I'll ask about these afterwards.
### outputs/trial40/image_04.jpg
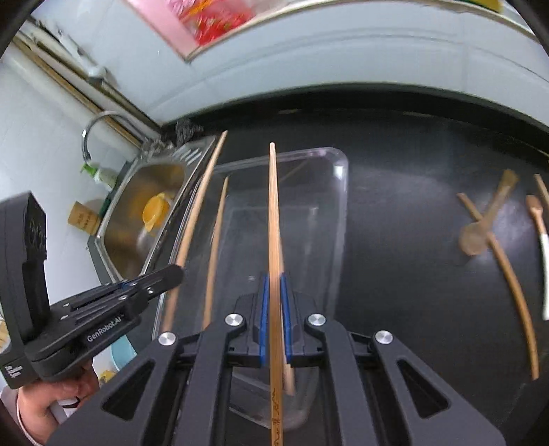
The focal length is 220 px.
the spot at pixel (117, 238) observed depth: 62 cm.
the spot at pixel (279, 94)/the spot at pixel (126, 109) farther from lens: The spot at pixel (126, 109).
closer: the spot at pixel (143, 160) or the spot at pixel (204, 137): The spot at pixel (204, 137).
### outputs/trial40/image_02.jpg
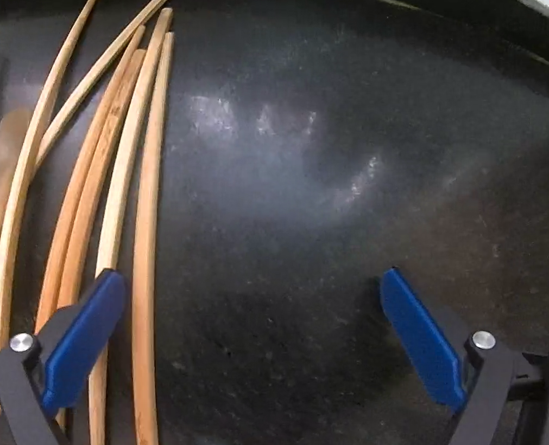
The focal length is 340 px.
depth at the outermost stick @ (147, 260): 12 cm.
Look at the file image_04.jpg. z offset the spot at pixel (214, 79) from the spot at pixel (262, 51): 9 cm.
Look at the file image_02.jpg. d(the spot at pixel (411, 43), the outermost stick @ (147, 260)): 19 cm.
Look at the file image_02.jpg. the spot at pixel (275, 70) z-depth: 15 cm.
